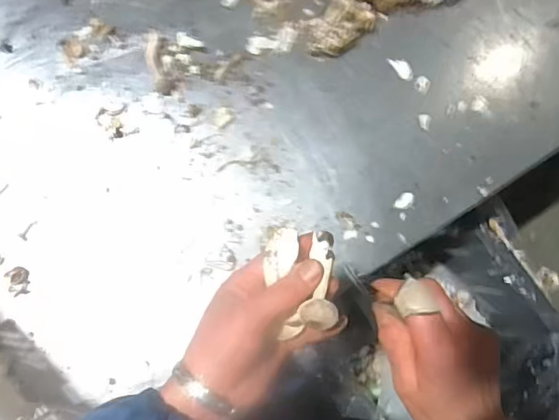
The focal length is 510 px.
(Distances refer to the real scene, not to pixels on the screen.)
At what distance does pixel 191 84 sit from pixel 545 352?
0.724 meters

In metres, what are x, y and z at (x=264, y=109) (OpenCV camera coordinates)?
(-0.019, -0.129, 0.670)

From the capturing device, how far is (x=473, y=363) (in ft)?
1.137

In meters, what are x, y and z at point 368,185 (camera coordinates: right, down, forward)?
(0.115, -0.031, 0.662)

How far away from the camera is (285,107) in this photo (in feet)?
2.210

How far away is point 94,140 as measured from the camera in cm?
64.2

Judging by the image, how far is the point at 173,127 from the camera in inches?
25.79

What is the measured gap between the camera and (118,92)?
656 millimetres

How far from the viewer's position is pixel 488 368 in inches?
13.86

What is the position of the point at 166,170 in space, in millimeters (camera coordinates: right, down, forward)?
(-140, -48, 645)

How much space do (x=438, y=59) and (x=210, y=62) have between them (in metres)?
0.302

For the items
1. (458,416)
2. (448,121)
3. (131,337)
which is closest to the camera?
(458,416)

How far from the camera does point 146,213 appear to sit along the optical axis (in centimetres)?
63.8

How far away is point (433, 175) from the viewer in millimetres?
669

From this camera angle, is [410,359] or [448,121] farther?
[448,121]

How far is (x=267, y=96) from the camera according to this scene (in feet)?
2.214

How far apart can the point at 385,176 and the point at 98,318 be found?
39.7 centimetres

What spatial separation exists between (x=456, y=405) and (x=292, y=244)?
5.99 inches

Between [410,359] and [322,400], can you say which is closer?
[410,359]

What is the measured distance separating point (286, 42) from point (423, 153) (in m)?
0.232

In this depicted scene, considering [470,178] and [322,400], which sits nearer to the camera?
[470,178]

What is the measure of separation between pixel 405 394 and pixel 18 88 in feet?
1.917

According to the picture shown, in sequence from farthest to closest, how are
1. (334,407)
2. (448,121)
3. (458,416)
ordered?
1. (334,407)
2. (448,121)
3. (458,416)
